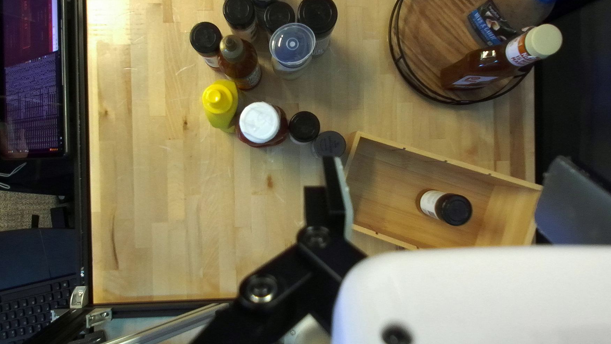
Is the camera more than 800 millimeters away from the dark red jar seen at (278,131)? Nope
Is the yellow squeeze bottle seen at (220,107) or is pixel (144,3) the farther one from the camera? Pixel (144,3)
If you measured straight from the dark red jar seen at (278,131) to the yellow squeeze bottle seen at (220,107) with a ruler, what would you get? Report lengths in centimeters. About 8.3 centimeters
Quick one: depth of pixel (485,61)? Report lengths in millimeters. About 481 millimeters
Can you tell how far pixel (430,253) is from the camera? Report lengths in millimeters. About 95 millimeters
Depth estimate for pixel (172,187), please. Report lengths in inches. About 24.3 inches
